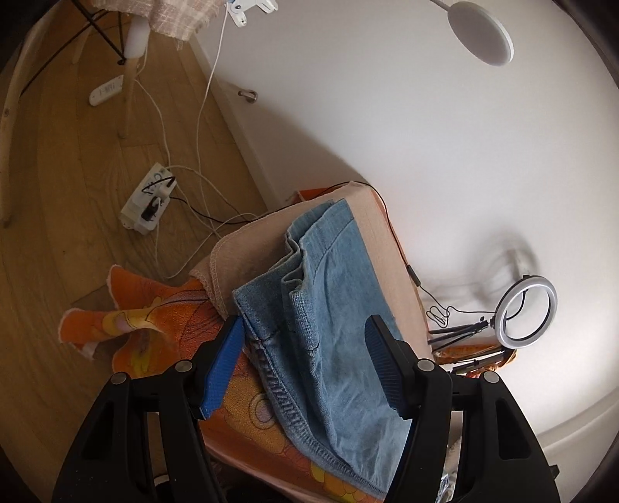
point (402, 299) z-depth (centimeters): 46.6
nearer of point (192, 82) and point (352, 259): point (352, 259)
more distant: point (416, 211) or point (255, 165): point (255, 165)
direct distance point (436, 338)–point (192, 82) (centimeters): 118.1
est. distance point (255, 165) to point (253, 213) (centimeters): 18.2
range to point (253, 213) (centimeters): 71.5
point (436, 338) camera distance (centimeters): 60.8
